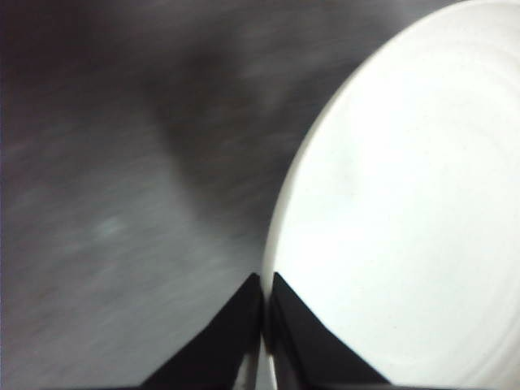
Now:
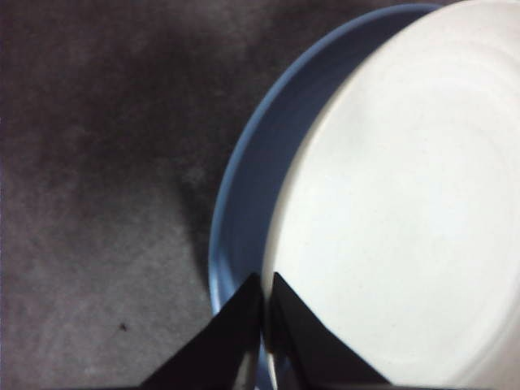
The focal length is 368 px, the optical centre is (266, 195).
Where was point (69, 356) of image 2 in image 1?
[218, 243]
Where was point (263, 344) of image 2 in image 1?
on the gripper
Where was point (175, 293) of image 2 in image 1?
hidden
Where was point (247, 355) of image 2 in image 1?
on the gripper
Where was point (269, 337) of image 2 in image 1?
on the gripper
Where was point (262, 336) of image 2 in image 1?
on the gripper
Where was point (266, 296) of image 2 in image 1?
on the gripper
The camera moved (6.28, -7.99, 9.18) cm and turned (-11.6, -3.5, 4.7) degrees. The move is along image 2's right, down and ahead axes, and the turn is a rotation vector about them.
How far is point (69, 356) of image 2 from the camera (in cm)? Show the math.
In image 1: (218, 243)
Lens distortion: small
Without the rotation = (218, 243) rotated by (11.6, 3.5, -4.7) degrees = (242, 171)
Parallax in y = 171 - 356 = -185 px
Pixels from centre = 171 - 195 = -24 px
Depth = (focal length * move down - pixels from centre * move ahead) / parallax = (368 * (-7.99) - (-24) * 9.18) / (-185) = (-2940.32 - (-220.32)) / (-185) = -2720 / (-185) = 14.7 cm
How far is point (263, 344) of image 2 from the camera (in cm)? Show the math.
In image 1: it moves with the camera, so can't triangulate
Estimated depth: about 10.4 cm
